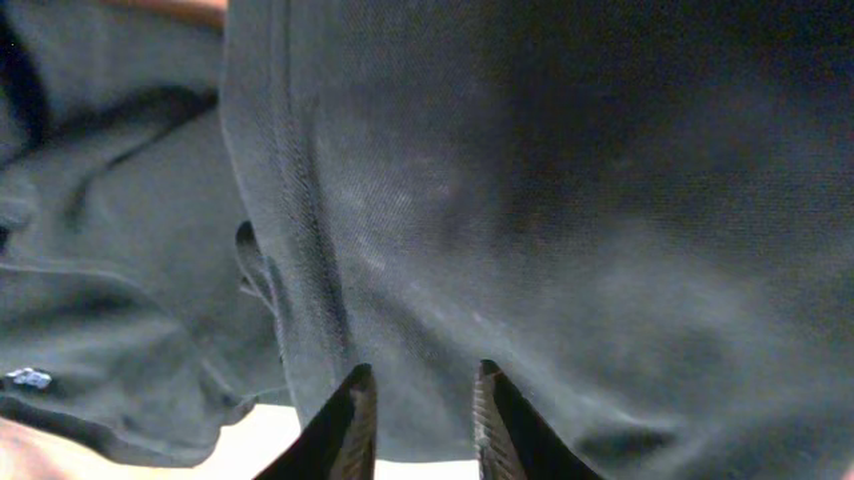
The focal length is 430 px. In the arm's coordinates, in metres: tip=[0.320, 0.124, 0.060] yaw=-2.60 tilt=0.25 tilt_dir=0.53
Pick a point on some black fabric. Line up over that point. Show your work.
Black fabric: pixel (547, 174)
Going straight down, the gripper lands at: (464, 277)
Error right in the picture ≈ 0.022 m
Error up in the picture ≈ 0.035 m
Picture right, in the arm's axes = (cos(yaw), sin(yaw)) = (cos(-2.60), sin(-2.60)) = (-0.857, -0.516)
Picture up, in the arm's axes = (-sin(yaw), cos(yaw)) = (0.516, -0.857)
Move = error right · picture right + error up · picture up = 0.022 · (-0.857, -0.516) + 0.035 · (0.516, -0.857) = (-0.001, -0.041) m
Goal = tip + move = (0.320, 0.124) + (-0.001, -0.041) = (0.319, 0.083) m
Length of the move = √((-0.001)² + (-0.041)²) = 0.041 m
Lined up to begin with (within 0.02 m)? 0.041 ≥ 0.02, so no
